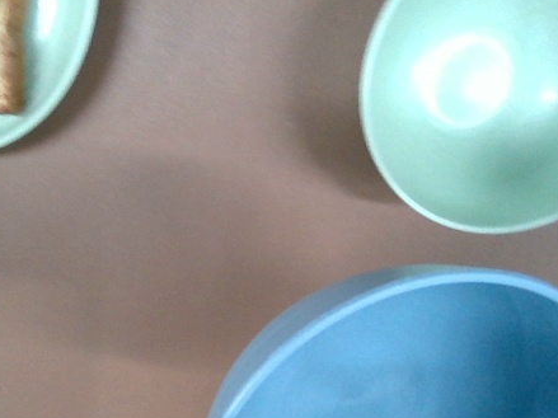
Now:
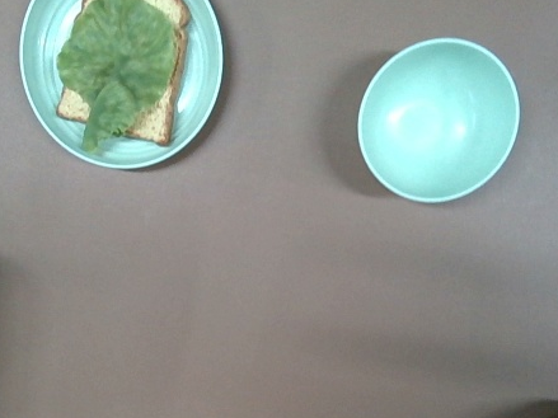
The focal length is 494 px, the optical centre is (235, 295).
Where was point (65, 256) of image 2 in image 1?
out of view
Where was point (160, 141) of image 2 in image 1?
[0, 107]
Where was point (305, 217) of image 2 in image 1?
[264, 236]
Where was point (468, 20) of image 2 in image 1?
out of view
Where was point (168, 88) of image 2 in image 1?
[0, 2]
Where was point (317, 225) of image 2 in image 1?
[283, 248]
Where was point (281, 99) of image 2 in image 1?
[220, 27]
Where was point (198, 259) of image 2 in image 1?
[95, 298]
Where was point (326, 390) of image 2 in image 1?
out of view
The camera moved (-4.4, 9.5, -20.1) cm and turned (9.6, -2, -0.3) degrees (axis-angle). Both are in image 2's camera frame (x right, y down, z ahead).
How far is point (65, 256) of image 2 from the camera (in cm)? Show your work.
Same point in image 1: out of view, so can't triangulate
Depth ≈ 54.5 cm
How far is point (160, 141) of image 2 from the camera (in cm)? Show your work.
Same point in image 1: (0, 107)
Lens distortion: small
Without the rotation = (0, 107) rotated by (-9.6, 2, 0.3) degrees = (32, 198)
Shift in x = 32 - 160 = -128 px
Pixels from centre = 32 - 235 = -203 px
Depth = (focal length · move right - pixels from centre · move ahead) / shift = (494 · (-4.4) - (-203) · (-20.1)) / (-128) = (-2173.6 - 4080.3) / (-128) = -6253.9 / (-128) = 48.9 cm
